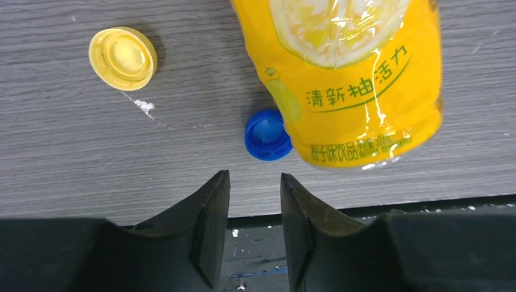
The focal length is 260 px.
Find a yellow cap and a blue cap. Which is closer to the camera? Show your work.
Yellow cap: at (122, 52), depth ≈ 13.6 cm
Blue cap: at (268, 142), depth ≈ 16.7 cm
Comparison: 13.6 < 16.7
Closer to the camera: yellow cap
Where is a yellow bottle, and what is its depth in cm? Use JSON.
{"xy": [344, 55], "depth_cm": 8.5}
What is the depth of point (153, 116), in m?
0.160
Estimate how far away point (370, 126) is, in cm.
9.7
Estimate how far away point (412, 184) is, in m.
0.199
